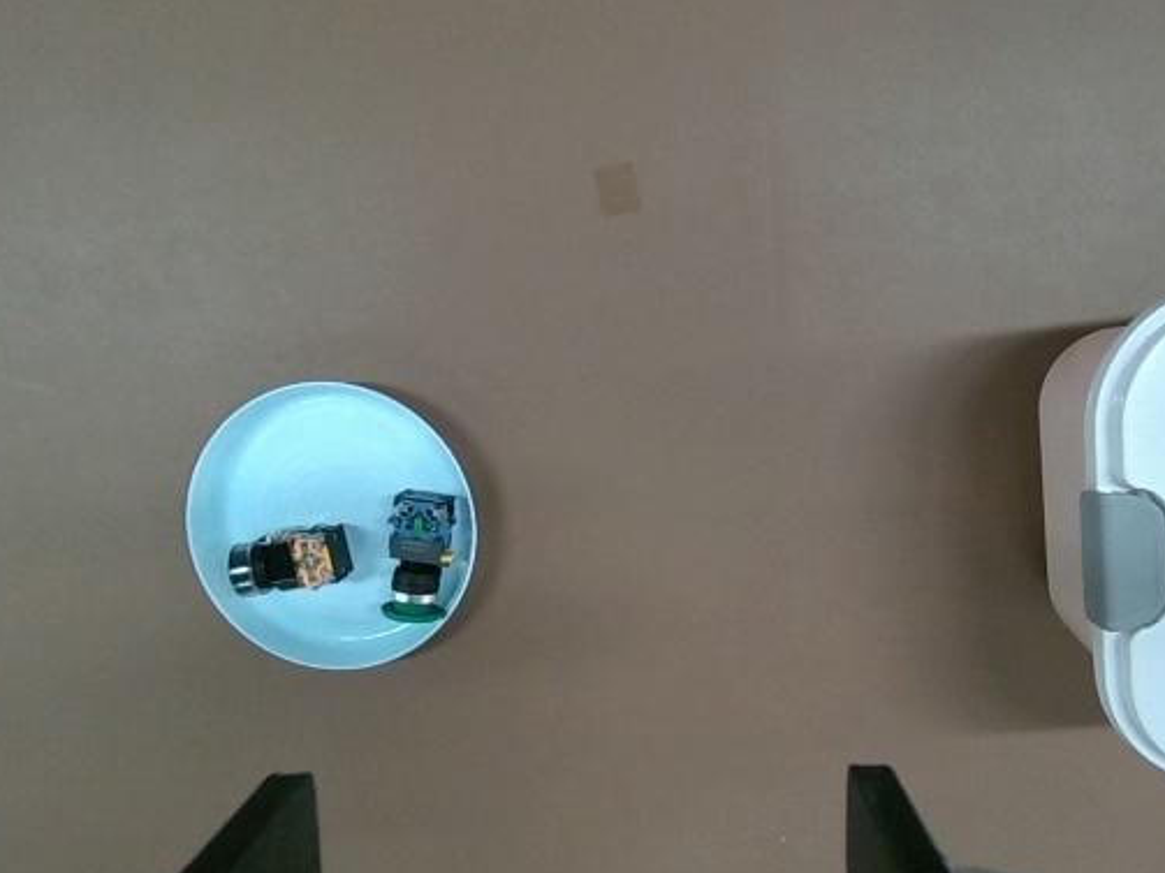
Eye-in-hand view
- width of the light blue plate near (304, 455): 0.18 meters
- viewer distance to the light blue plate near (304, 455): 0.57 meters
